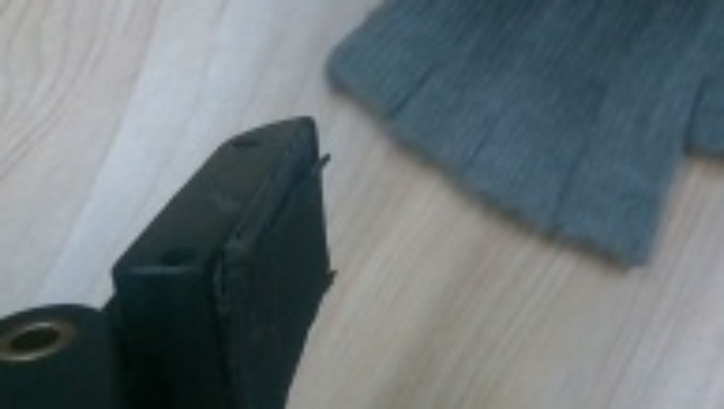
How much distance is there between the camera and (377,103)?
20.1 cm

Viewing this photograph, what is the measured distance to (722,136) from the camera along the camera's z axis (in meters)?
0.198

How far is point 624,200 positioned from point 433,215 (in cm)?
4.8

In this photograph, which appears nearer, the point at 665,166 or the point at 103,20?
the point at 665,166

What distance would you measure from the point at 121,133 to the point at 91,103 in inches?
0.44

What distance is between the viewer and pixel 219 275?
3.08 inches

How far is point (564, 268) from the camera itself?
0.193 m

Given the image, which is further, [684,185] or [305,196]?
[684,185]

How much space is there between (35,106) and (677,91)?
16.0 centimetres

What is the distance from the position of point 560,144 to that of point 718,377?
68 mm

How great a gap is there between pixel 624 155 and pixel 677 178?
1.5 cm

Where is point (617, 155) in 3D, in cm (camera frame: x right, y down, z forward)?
(6.5, -1.2, 19.9)

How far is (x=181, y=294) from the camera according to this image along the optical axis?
0.076m

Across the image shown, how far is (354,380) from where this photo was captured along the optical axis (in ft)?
0.618

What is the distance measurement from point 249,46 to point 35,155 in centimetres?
5.6

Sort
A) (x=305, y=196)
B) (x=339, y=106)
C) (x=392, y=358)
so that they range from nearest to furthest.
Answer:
(x=305, y=196) → (x=392, y=358) → (x=339, y=106)

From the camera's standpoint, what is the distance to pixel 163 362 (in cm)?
7.9

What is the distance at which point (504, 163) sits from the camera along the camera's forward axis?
0.199 metres

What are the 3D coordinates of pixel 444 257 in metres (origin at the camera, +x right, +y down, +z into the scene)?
(0.020, 0.013, 0.196)

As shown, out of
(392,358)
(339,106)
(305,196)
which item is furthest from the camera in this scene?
(339,106)

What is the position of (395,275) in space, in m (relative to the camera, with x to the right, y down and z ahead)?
(0.009, 0.017, 0.195)

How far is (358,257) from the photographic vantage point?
19.7 cm

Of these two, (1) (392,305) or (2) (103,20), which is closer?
(1) (392,305)
